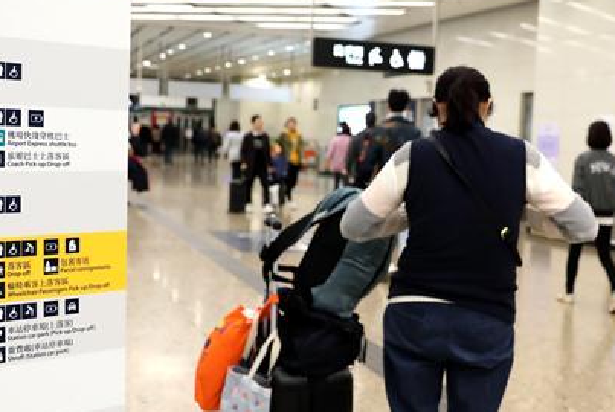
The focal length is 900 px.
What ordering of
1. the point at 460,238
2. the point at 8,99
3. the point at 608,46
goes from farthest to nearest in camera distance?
the point at 608,46 → the point at 460,238 → the point at 8,99

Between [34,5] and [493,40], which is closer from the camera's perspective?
[34,5]

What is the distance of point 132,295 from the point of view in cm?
719

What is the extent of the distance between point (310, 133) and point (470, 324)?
34766 millimetres

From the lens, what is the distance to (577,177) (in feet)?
24.8

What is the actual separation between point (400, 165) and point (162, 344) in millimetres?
3410

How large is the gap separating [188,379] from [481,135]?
112 inches

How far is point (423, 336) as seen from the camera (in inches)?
99.7

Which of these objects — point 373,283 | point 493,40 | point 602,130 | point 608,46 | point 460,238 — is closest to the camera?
point 460,238

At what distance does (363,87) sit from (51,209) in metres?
26.7

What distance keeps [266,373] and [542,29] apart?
12.3 metres

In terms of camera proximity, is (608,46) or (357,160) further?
(608,46)

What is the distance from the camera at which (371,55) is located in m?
14.9

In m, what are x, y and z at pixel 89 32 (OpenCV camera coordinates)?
(-0.44, -0.35, 1.97)

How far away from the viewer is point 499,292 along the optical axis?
2.53 m

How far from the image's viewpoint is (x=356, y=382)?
4.95 metres

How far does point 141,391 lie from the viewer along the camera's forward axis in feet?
15.3

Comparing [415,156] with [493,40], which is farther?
[493,40]

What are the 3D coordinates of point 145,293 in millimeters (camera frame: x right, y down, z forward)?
(-1256, 698, 7279)

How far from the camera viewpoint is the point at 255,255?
963 centimetres

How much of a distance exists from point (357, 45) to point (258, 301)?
8.43 metres

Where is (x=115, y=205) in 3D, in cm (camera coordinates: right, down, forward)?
(-42, 0, 205)

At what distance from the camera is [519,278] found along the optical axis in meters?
8.90
